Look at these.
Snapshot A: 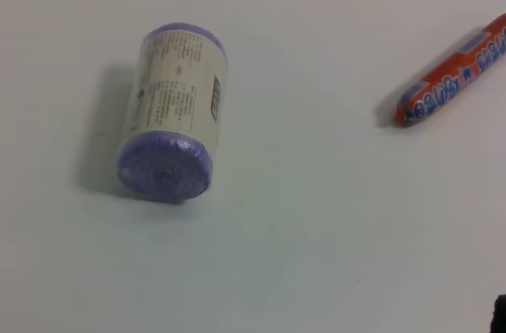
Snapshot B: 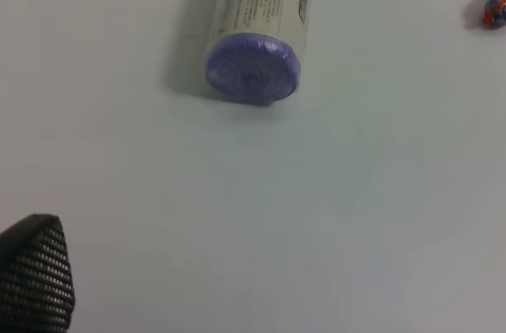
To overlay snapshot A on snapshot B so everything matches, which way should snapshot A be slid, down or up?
up
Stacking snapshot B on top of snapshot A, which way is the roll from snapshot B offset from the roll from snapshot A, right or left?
right
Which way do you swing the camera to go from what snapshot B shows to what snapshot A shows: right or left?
right
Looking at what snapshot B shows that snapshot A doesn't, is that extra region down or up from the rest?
down
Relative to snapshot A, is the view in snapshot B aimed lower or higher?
lower
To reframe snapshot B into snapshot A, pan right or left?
right
